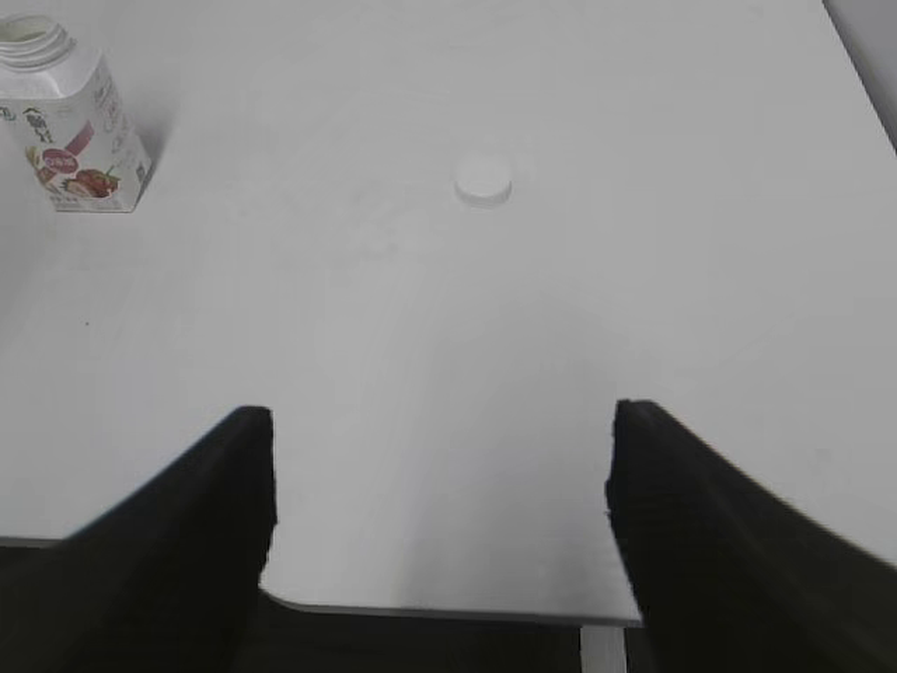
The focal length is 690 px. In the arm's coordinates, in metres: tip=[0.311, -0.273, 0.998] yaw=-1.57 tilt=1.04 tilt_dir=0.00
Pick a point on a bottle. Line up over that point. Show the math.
Bottle: at (60, 104)
Where the gripper would land: (437, 662)
Offset right in the picture ≈ -0.217 m
Offset up in the picture ≈ 0.285 m
Picture right, in the arm's axes = (cos(yaw), sin(yaw)) = (cos(-1.57), sin(-1.57)) = (0.001, -1.000)
Picture up, in the arm's axes = (-sin(yaw), cos(yaw)) = (1.000, 0.001)
Move = offset right × picture right + offset up × picture up = -0.217 × (0.001, -1.000) + 0.285 × (1.000, 0.001) = (0.285, 0.217) m
New position = tip + move = (0.311, -0.273) + (0.285, 0.217) = (0.596, -0.056) m
Length of the move = √(0.285² + 0.217²) = 0.358 m
Lined up before the move (within 0.02 m)? 0.358 ≥ 0.02, so no
